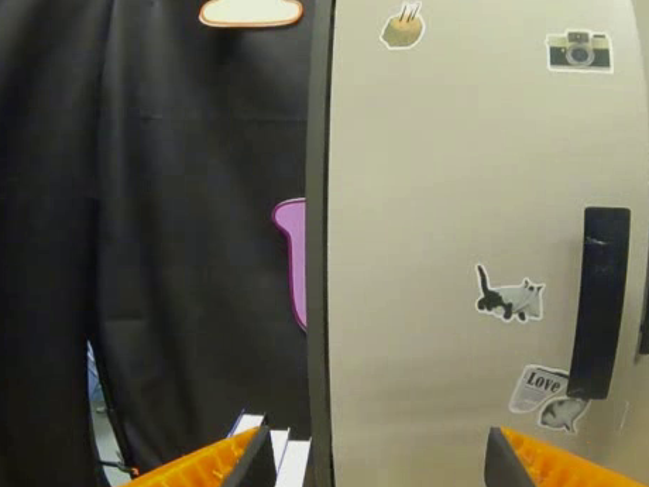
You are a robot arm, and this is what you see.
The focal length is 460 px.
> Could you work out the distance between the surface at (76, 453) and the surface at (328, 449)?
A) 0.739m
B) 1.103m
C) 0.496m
C
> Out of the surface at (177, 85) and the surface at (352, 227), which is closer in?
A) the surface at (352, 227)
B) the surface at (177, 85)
A
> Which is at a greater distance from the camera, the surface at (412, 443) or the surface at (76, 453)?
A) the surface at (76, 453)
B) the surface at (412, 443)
A
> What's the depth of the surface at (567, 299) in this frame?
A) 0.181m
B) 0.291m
B
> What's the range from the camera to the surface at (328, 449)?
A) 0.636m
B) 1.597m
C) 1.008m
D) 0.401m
D
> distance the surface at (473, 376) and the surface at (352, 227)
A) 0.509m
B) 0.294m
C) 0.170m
C
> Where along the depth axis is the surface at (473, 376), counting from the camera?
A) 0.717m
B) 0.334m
B
